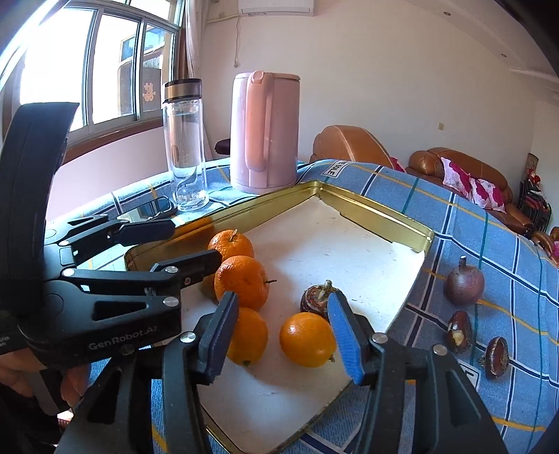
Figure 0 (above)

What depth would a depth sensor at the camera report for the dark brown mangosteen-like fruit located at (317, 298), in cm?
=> About 16.3 centimetres from the camera.
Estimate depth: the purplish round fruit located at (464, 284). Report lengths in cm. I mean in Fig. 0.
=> Close to 16.6 centimetres.
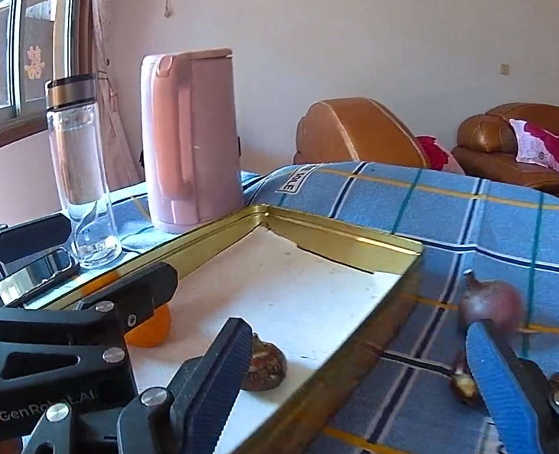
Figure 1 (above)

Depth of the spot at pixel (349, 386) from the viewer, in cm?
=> 20.5 centimetres, roughly.
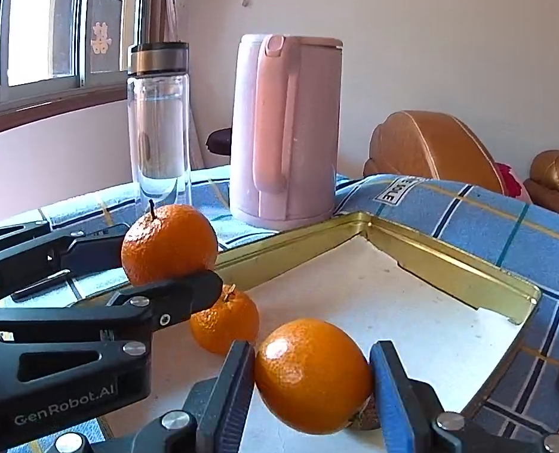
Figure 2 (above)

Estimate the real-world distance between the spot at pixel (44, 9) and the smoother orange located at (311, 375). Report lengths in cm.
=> Somewhere around 190.6 centimetres.
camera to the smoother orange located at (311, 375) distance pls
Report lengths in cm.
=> Approximately 9.9 centimetres.
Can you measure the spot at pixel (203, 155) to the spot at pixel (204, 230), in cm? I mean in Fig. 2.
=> They're about 241.8 centimetres apart.
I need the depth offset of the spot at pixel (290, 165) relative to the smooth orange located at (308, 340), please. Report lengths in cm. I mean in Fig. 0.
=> By about 26.8 centimetres.
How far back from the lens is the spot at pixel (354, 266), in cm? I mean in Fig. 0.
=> The camera is 22.9 centimetres from the spot at pixel (354, 266).
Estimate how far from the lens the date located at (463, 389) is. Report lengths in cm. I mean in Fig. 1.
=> That's 17.7 centimetres.
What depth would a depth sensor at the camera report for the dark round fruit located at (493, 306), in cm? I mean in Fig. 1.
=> I'd say 21.9 centimetres.
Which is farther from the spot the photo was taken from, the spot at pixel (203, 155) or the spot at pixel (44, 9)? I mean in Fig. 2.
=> The farther one is the spot at pixel (203, 155).
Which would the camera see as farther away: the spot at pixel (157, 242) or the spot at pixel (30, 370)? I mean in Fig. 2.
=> My answer is the spot at pixel (157, 242).
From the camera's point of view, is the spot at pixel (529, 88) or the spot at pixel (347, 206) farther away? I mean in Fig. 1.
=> The spot at pixel (529, 88) is the more distant one.
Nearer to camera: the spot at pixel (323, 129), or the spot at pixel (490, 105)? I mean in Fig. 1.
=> The spot at pixel (323, 129), I think.
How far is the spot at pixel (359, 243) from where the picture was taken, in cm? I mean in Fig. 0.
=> Looks like 26.4 centimetres.
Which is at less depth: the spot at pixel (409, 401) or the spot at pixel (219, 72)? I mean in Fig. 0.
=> The spot at pixel (409, 401), it seems.
